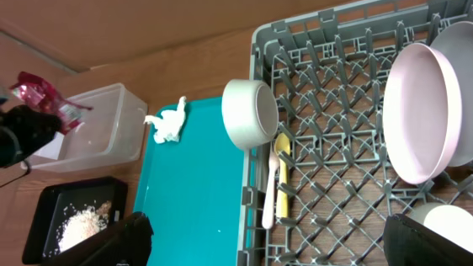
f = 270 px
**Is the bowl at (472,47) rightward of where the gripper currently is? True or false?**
True.

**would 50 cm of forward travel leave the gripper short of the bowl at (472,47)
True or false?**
False.

